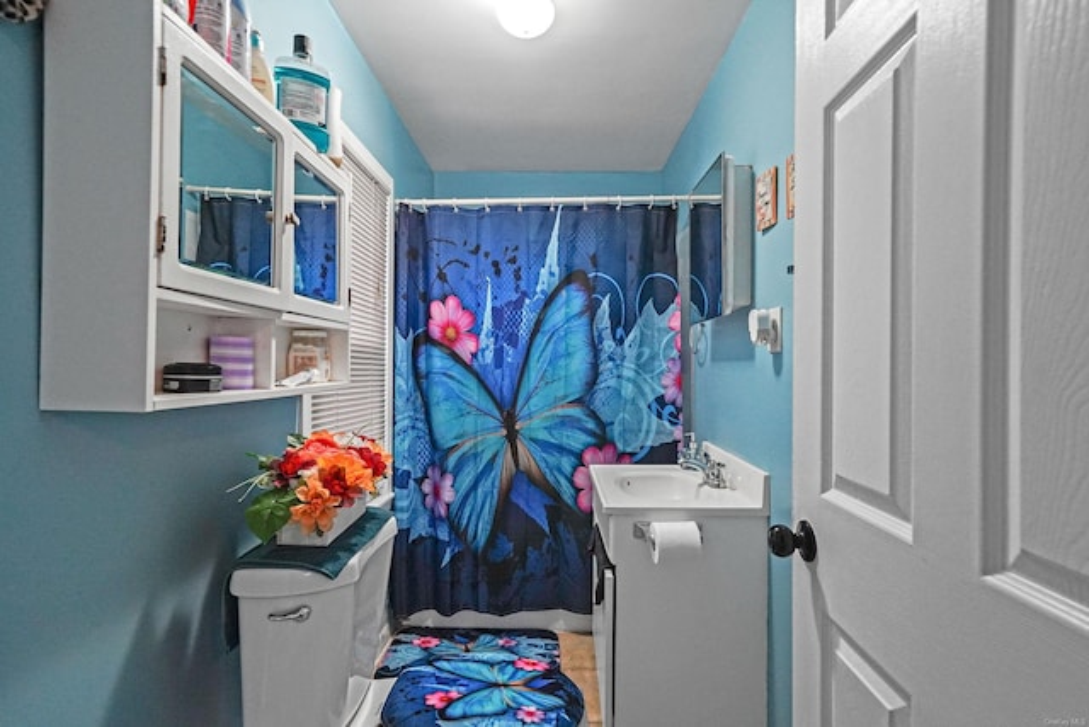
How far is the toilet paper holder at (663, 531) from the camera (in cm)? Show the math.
Edges: (633, 531), (701, 533)
Physical size ≈ 21.2 cm
Apparent size = √((701 − 633)² + (533 − 531)²) = 68 px
Focal length ≈ 610 px
Distance from the camera = focal length × physical size ÷ apparent size = 610 × 21.2 ÷ 68 = 190.2 cm
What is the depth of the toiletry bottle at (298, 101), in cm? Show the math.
Edges: (295, 34), (325, 153)
Physical size ≈ 28.1 cm
Apparent size = √((325 − 295)² + (153 − 34)²) = 123 px
Distance from the camera = focal length × physical size ÷ apparent size = 610 × 28.1 ÷ 123 = 139.4 cm
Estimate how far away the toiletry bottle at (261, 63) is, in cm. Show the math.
Edges: (253, 29), (274, 103)
Physical size ≈ 16.1 cm
Apparent size = √((274 − 253)² + (103 − 29)²) = 77 px
Distance from the camera = focal length × physical size ÷ apparent size = 610 × 16.1 ÷ 77 = 127.5 cm
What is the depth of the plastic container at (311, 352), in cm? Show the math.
Edges: (314, 329), (314, 381)
Physical size ≈ 13.7 cm
Apparent size = 381 − 329 = 52 px
Distance from the camera = focal length × physical size ÷ apparent size = 610 × 13.7 ÷ 52 = 160.7 cm
